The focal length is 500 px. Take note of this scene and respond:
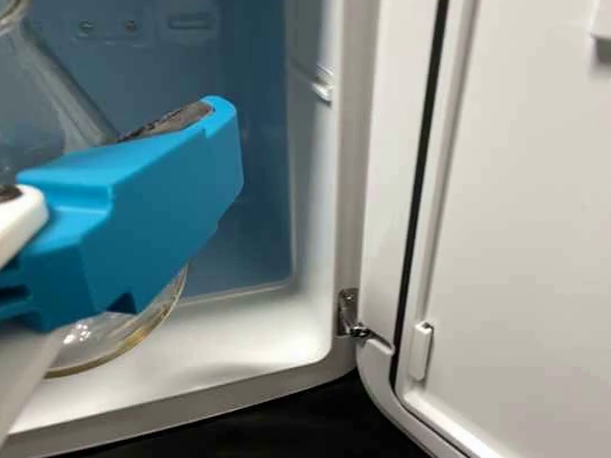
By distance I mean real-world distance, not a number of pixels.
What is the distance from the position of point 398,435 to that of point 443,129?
0.617ft

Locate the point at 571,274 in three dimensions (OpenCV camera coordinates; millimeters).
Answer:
(99, 17, 184)

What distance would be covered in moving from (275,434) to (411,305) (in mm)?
120

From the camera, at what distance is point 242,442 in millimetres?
294

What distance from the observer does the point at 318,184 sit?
275 mm

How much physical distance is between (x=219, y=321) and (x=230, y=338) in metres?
0.017

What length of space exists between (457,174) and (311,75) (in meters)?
0.094

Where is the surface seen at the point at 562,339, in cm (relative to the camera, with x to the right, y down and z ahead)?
(10.2, 4.4, 19.7)

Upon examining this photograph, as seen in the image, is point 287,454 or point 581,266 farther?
point 287,454

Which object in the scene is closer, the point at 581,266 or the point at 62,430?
the point at 581,266

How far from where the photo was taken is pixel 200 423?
12.01 inches

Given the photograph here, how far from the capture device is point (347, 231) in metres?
0.266

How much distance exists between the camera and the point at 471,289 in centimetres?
22.3

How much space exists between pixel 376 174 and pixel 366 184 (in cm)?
1.2

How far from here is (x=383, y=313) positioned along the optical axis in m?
0.268

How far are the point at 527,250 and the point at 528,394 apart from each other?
0.069 m

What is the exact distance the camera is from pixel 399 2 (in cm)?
19.6

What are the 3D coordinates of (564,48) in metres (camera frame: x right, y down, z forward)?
(0.084, -0.059, 0.159)

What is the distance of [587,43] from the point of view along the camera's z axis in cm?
15.4

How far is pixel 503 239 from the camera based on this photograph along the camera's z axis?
20.1 cm
